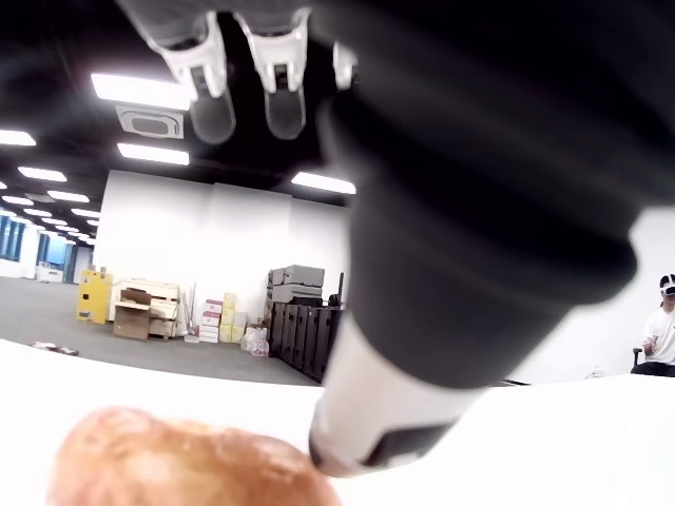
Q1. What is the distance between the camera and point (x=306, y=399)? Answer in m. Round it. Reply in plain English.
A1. Roughly 0.49 m from the viewpoint.

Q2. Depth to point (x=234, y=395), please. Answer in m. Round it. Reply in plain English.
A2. That's 0.45 m.

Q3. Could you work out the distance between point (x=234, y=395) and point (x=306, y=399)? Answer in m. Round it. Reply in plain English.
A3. Approximately 0.08 m.

